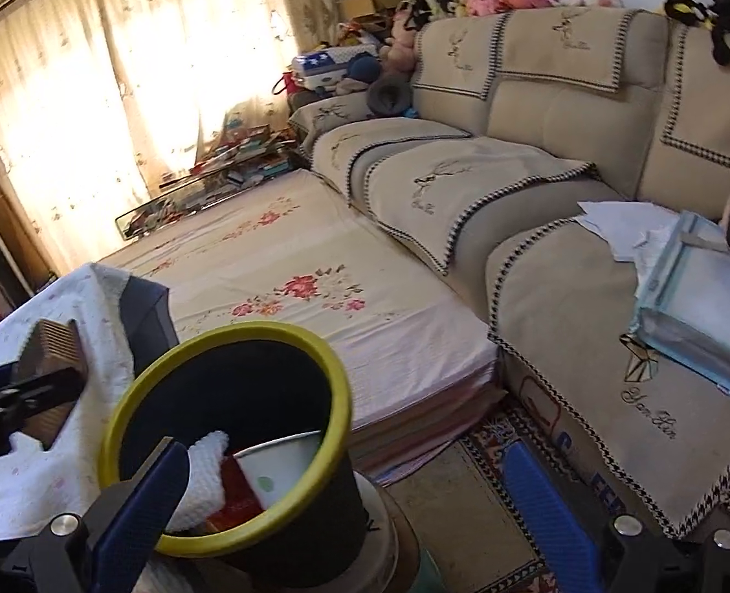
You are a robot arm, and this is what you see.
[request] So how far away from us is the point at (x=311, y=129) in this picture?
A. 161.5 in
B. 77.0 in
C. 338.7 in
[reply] B
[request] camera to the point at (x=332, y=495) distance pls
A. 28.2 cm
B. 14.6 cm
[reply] A
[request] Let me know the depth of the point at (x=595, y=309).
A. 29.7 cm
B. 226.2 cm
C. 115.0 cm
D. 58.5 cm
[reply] D
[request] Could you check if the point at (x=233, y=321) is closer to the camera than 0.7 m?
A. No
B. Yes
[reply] A
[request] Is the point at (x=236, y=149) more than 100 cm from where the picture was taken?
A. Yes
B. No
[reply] A
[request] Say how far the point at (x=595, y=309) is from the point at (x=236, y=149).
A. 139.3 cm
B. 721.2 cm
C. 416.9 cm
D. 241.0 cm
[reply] D
